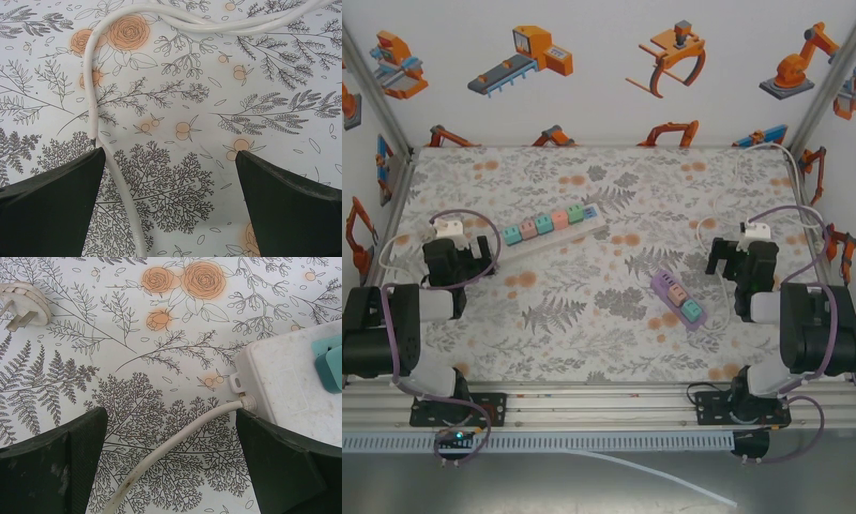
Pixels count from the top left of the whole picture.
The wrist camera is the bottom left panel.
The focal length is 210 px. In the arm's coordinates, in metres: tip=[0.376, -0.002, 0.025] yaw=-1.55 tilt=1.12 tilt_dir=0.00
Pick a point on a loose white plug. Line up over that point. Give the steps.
Loose white plug: pixel (24, 305)
Going straight down, the gripper lands at: (170, 414)
Gap right in the picture: about -0.114 m
Gap up in the picture: about 0.082 m
Picture right, in the arm's axes = (cos(yaw), sin(yaw)) = (cos(-1.55), sin(-1.55)) = (0.021, -1.000)
Picture up, in the arm's axes = (-sin(yaw), cos(yaw)) = (1.000, 0.021)
Move = gap right * picture right + gap up * picture up = -0.114 * (0.021, -1.000) + 0.082 * (1.000, 0.021) = (0.080, 0.116) m
Goal = tip + move = (0.376, -0.002) + (0.080, 0.116) = (0.456, 0.114) m
Distance to move = sqrt(0.080^2 + 0.116^2) = 0.141 m
Already lined up (within 0.02 m)? 0.141 >= 0.02, so no
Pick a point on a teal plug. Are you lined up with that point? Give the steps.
Teal plug: pixel (328, 361)
Going straight down, the gripper lands at: (170, 414)
Gap right in the picture: about 0.097 m
Gap up in the picture: about 0.028 m
Picture right, in the arm's axes = (cos(yaw), sin(yaw)) = (cos(-1.55), sin(-1.55)) = (0.021, -1.000)
Picture up, in the arm's axes = (-sin(yaw), cos(yaw)) = (1.000, 0.021)
Move = gap right * picture right + gap up * picture up = 0.097 * (0.021, -1.000) + 0.028 * (1.000, 0.021) = (0.030, -0.096) m
Goal = tip + move = (0.376, -0.002) + (0.030, -0.096) = (0.406, -0.098) m
Distance to move = sqrt(0.030^2 + (-0.096)^2) = 0.101 m
Lined up (within 0.02 m)? 0.101 >= 0.02, so no
